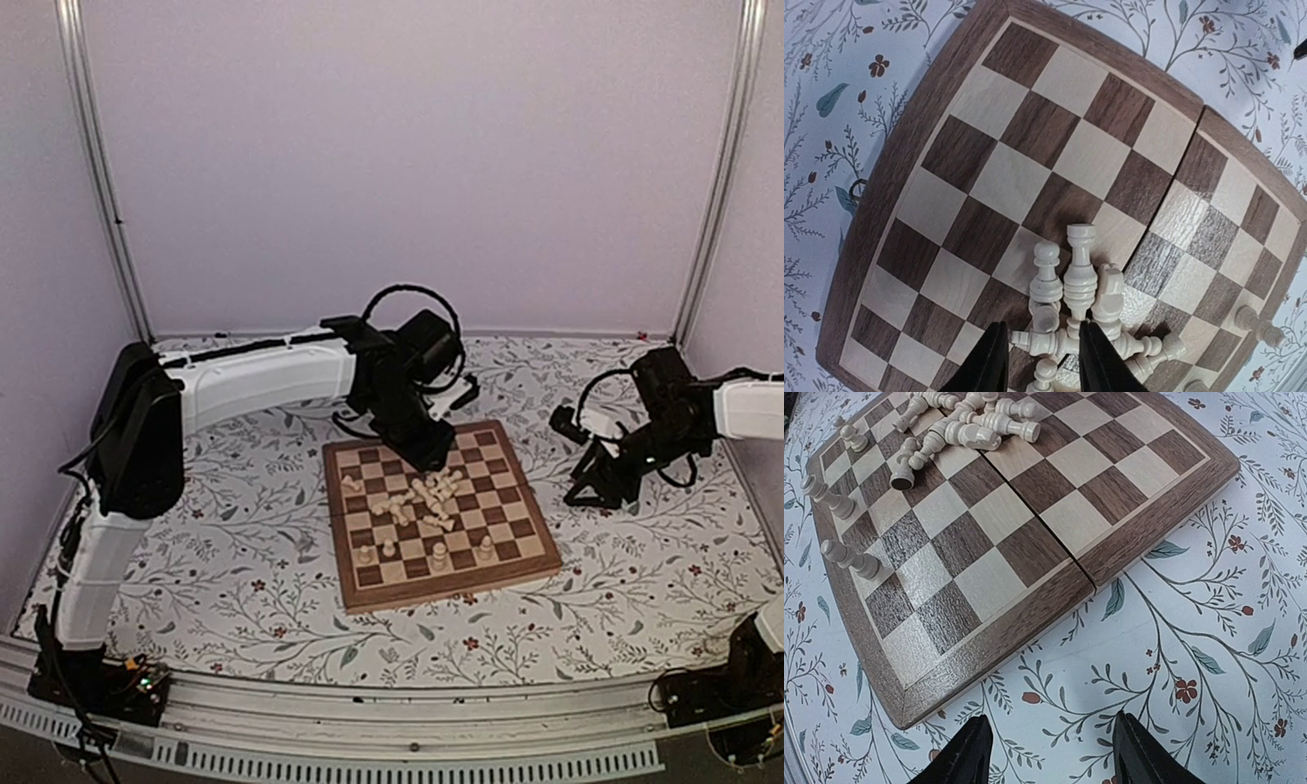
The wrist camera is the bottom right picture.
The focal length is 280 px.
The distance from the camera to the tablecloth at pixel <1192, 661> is 5.9 in.
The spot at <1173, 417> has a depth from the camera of 6.4 in.
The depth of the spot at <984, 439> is 6.1 in.
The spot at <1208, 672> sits 5.8 in from the camera.
